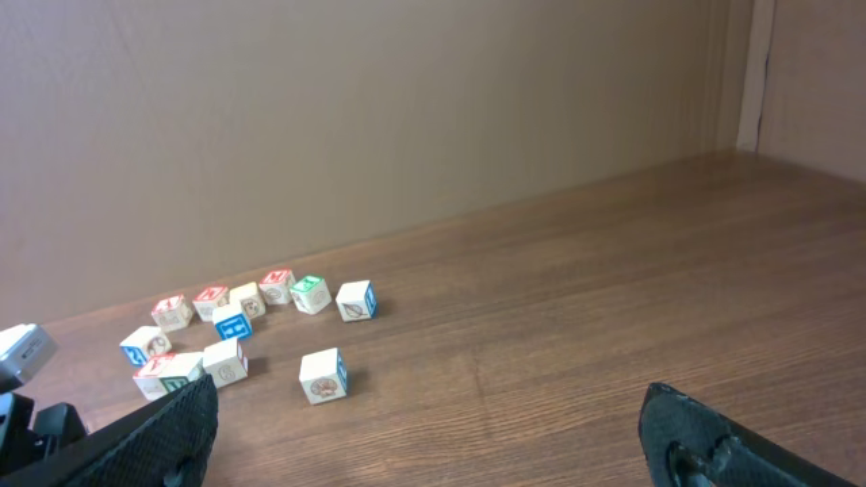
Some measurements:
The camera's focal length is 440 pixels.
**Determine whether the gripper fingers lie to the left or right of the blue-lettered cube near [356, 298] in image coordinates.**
right

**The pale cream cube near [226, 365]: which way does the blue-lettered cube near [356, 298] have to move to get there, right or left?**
left

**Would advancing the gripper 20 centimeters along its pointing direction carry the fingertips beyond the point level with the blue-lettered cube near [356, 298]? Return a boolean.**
False

